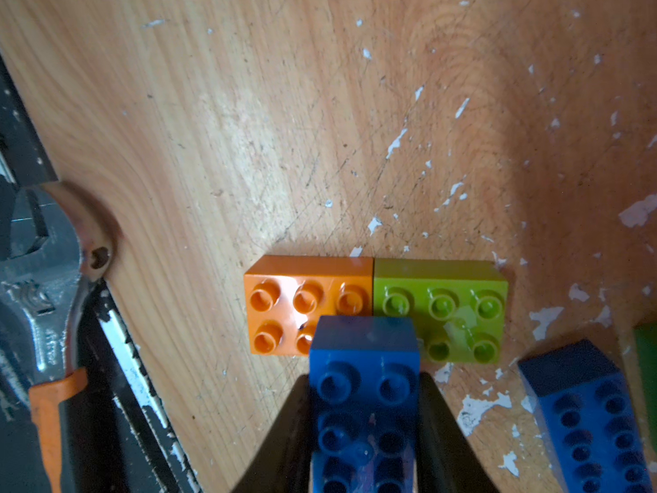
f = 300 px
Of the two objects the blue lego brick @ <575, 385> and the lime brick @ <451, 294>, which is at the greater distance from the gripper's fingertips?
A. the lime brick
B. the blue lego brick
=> B.
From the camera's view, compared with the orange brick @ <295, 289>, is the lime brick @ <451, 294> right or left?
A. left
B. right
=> B.
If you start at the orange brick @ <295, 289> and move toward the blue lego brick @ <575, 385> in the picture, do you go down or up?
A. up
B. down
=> B.
